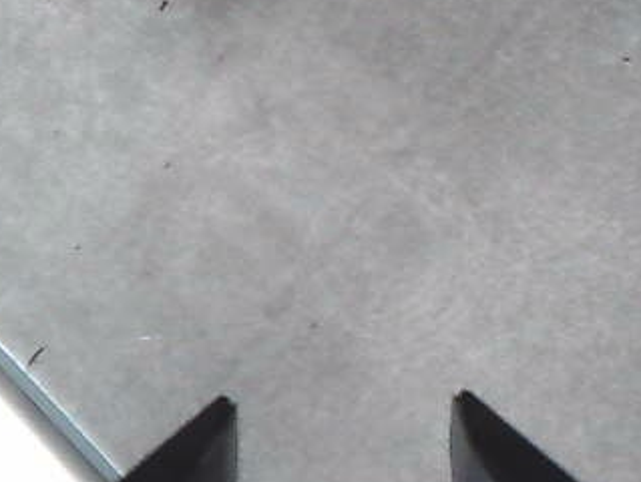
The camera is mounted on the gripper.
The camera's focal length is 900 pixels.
Where along the depth axis is the spot at pixel x=153, y=428, counting from the camera?
(A) 15.8cm (B) 3.5cm (C) 7.4cm (D) 33.5cm
D
Where along the depth axis is the spot at pixel x=39, y=209, counting from the camera?
(A) 38.5cm (B) 8.3cm (C) 17.9cm (D) 83.1cm
A
Where along the depth axis is the spot at pixel x=234, y=334, counting from the camera?
(A) 22.3cm (B) 33.4cm (C) 14.9cm
B
Where along the depth axis is the spot at pixel x=248, y=472, counting from the camera?
(A) 62.1cm (B) 31.6cm (C) 121.8cm
B
Where along the depth axis is the spot at pixel x=543, y=296, counting from the camera?
(A) 29.7cm (B) 59.2cm (C) 117.9cm (D) 14.9cm
A
Where along the depth axis is the spot at pixel x=346, y=318, counting from the camera?
(A) 7.5cm (B) 15.5cm (C) 32.0cm (D) 3.6cm
C
What's the depth of the spot at pixel x=583, y=356 in this frame?
(A) 28.7cm (B) 17.3cm
A
